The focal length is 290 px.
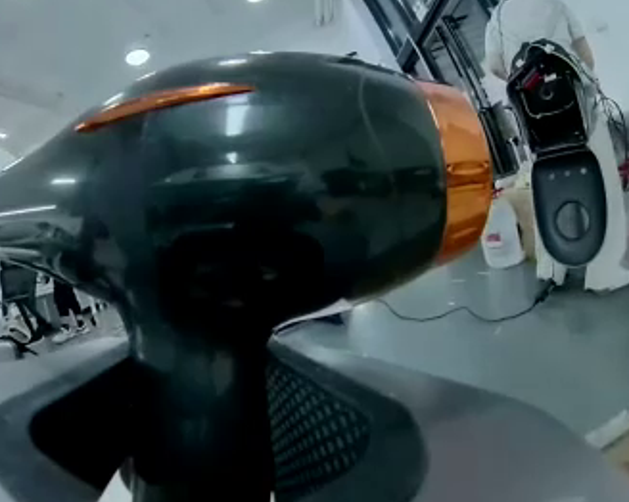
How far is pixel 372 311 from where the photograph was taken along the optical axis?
2.111 m

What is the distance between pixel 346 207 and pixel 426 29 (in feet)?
16.036

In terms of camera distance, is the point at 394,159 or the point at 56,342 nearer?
the point at 394,159

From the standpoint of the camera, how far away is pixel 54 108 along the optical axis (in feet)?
15.708

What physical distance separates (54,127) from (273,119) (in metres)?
9.700

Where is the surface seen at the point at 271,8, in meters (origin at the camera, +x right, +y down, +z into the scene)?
(-0.546, -5.460, 5.157)

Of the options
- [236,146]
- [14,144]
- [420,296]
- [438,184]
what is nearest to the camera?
[236,146]

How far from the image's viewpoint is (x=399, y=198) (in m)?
0.087

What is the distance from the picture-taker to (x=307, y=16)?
5.726 meters

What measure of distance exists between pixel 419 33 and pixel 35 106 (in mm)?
8713

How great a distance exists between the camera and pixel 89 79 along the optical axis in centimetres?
462.0

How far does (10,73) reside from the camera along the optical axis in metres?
2.922

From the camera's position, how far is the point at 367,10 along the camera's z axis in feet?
15.449

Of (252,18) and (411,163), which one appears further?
(252,18)

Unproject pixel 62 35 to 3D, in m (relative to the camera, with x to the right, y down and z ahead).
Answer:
(-4.648, -4.255, 3.061)

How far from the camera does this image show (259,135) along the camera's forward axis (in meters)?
0.071

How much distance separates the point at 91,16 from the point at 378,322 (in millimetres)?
6703

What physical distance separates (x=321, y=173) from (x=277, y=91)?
0.088 feet

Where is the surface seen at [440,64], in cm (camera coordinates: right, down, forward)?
(203.2, -255.1, 380.2)

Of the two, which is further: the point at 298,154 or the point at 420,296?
the point at 420,296

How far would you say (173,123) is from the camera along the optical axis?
65 mm

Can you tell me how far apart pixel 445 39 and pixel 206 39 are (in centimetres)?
548.7

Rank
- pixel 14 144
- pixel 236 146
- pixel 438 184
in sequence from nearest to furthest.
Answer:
pixel 236 146, pixel 438 184, pixel 14 144
